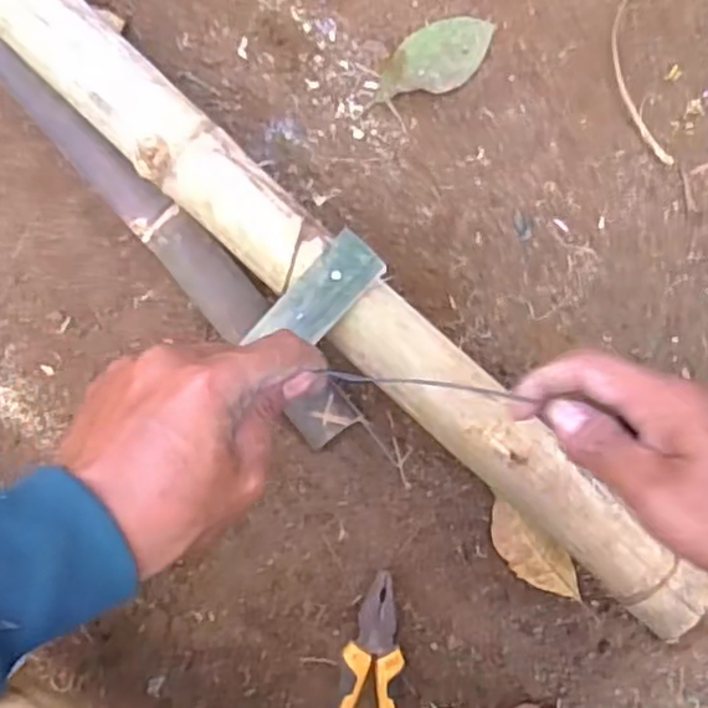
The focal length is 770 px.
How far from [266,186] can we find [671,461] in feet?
0.972

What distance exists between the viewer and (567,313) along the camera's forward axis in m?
0.549

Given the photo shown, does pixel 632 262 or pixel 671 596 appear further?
pixel 632 262

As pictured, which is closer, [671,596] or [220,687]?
[671,596]

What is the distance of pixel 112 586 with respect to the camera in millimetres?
286

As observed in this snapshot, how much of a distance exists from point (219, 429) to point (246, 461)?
2.4 cm

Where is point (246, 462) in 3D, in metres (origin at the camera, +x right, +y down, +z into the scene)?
(-0.042, 0.046, 0.321)

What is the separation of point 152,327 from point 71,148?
12.7 cm

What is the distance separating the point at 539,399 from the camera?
339 millimetres

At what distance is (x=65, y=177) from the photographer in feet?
1.822

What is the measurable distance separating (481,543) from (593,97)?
335mm

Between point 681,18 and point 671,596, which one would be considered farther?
point 681,18

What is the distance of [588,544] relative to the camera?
0.453m

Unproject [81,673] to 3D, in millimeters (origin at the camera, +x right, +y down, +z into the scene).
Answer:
(-185, 224, 536)

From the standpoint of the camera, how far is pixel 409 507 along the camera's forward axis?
53.4 cm

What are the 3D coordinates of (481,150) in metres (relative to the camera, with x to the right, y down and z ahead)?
(0.095, -0.143, 0.560)

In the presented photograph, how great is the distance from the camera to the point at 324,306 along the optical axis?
457mm

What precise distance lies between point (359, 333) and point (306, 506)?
135 millimetres

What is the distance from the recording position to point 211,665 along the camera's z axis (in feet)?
1.711

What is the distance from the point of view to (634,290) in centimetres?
55.0

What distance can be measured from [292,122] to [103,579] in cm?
37.4
